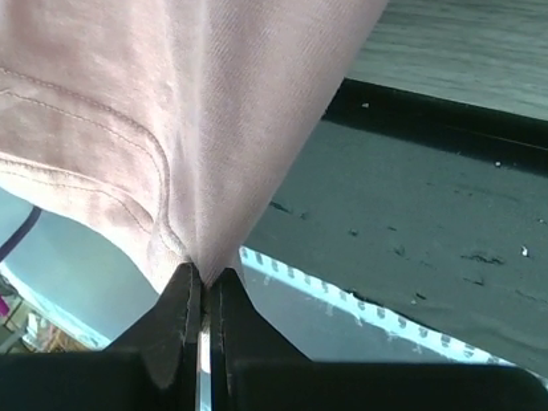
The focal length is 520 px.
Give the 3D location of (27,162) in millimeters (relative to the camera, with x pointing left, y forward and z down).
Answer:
(82, 166, -14)

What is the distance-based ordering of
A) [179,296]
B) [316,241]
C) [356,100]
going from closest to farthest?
[179,296] < [356,100] < [316,241]

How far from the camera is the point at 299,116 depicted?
4.62 inches

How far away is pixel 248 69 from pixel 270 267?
0.203 m

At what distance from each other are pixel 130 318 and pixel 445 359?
1.235ft

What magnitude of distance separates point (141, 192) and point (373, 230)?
0.371ft

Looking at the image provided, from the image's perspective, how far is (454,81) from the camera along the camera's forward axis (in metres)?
0.171

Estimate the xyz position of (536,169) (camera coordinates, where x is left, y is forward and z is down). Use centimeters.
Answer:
(-8.4, 17.6, -1.2)

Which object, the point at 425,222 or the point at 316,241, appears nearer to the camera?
the point at 425,222

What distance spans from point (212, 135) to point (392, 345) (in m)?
0.205

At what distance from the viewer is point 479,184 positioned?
0.189 metres

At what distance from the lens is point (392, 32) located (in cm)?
17.1

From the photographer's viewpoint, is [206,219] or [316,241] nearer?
[206,219]

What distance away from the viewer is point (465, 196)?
0.196 metres

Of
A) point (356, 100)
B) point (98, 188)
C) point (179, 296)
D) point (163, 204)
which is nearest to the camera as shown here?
point (179, 296)

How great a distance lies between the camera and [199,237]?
0.442 feet

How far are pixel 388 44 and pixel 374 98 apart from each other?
25mm

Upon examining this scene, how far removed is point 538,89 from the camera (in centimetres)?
15.8

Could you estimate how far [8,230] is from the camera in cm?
61.9

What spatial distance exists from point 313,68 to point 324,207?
134 mm

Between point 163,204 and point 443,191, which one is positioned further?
point 443,191

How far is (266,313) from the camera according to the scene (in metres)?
0.351

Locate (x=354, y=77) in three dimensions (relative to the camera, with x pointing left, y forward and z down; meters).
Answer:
(-0.028, 0.190, -0.046)
